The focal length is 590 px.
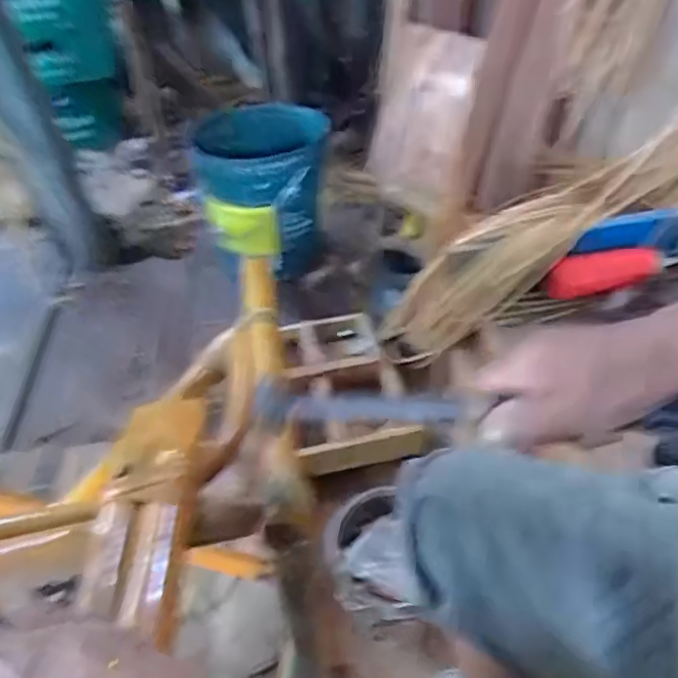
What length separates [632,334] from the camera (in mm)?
326

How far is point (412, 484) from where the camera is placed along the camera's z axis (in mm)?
497

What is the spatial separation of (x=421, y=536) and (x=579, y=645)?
0.126 m

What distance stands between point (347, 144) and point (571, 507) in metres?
1.962

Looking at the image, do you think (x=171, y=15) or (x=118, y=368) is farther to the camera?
(x=171, y=15)

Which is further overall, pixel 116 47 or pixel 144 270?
pixel 116 47

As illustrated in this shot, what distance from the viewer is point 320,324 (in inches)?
47.09

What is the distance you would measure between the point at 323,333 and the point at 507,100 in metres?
0.711

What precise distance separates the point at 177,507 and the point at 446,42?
167.5 centimetres

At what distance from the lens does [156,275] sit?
4.700 ft

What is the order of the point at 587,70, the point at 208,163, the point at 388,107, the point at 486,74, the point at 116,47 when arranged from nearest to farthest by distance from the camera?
the point at 208,163
the point at 587,70
the point at 486,74
the point at 388,107
the point at 116,47

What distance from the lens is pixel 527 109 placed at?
1376 mm

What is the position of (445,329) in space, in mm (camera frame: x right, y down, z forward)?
(147, -13, 819)

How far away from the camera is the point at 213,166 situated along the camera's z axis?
3.910 ft

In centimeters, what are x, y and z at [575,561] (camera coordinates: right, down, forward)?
(16.2, 15.3, 40.4)

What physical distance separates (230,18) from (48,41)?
669 mm

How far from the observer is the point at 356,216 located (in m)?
1.883

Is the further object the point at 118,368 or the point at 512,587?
the point at 118,368

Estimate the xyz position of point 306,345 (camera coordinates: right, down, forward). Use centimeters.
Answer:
(-6.6, 1.3, 117.8)

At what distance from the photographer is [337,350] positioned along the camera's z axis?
1.161m

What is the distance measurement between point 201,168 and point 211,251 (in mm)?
268

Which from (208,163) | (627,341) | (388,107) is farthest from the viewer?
(388,107)

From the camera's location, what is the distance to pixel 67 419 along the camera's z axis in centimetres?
112.8
